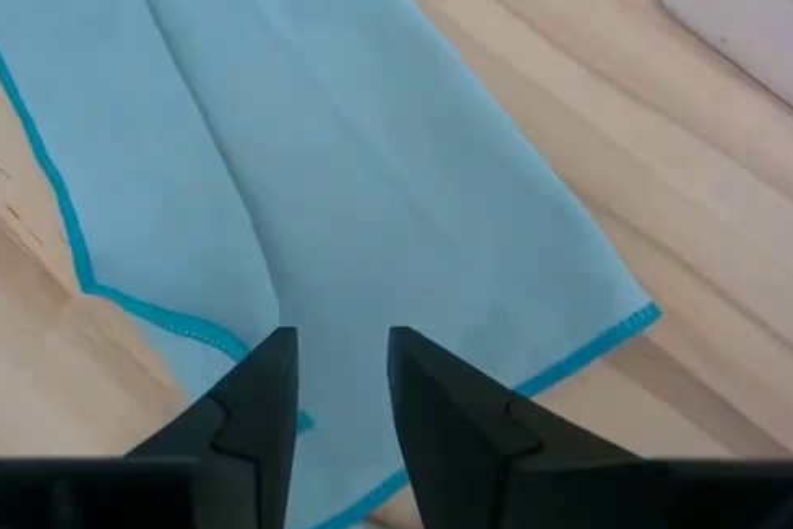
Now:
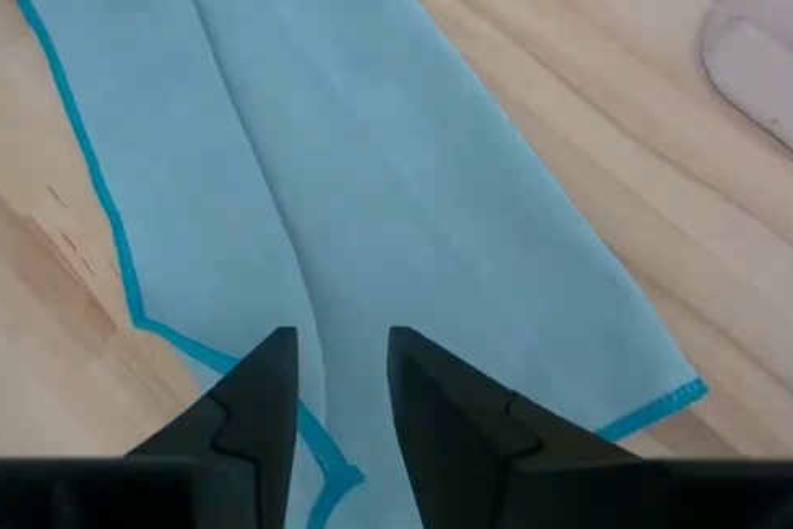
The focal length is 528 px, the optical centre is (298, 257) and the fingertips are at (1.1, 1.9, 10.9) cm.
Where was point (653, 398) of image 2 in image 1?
[608, 327]
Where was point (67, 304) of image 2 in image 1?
[17, 276]
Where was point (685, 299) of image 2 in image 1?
[631, 221]
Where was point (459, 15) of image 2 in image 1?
out of view
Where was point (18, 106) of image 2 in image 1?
out of view
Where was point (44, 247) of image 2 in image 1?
out of view
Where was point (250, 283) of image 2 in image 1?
[201, 243]
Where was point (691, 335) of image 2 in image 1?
[639, 256]
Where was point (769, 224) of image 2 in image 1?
[717, 144]
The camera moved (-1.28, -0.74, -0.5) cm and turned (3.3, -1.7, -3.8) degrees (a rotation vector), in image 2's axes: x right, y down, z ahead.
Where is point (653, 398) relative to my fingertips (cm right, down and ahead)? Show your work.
In image 1: (608, 327)
Lens distortion: small
Corrected for the turn = (608, 327) rotated by (-3.3, 1.7, 3.8) degrees = (626, 381)
Shift in x = 626 − 653 = -27 px
Pixels from centre = 626 − 298 = 328 px
Depth = (focal length × move right − pixels from centre × move ahead) ÷ shift = (528 × (-1.28) − 328 × (-0.5)) ÷ (-27) = (-675.84 − (-164)) ÷ (-27) = -511.84 ÷ (-27) = 19.0 cm
Right of the camera ≈ 12.9 cm
Down from the camera ≈ 5.2 cm
Offset = (right, down, depth) − fingertips = (12.9, 5.2, 19.0) − (1.1, 1.9, 10.9) = (11.8, 3.3, 8.1) cm
Is that point where the fingertips would close? no
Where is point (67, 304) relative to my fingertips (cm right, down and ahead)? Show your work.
In image 1: (17, 276)
Lens distortion: small
Corrected for the turn = (17, 276) rotated by (-3.3, 1.7, 3.8) degrees = (34, 288)
Shift in x = 34 − 67 = -33 px
Pixels from centre = 34 − 298 = -264 px
Depth = (focal length × move right − pixels from centre × move ahead) ÷ shift = (528 × (-1.28) − (-264) × (-0.5)) ÷ (-33) = (-675.84 − 132) ÷ (-33) = -807.84 ÷ (-33) = 24.5 cm
Right of the camera = (x − centre x) × depth ÷ focal length = (67 − 298) × 24.5 ÷ 528 = -10.7 cm
Down from the camera = (y − centre y) × depth ÷ focal length = (304 − 257) × 24.5 ÷ 528 = 2.2 cm
Offset = (right, down, depth) − fingertips = (-10.7, 2.2, 24.5) − (1.1, 1.9, 10.9) = (-11.8, 0.3, 13.6) cm
Is that point where the fingertips would close? no
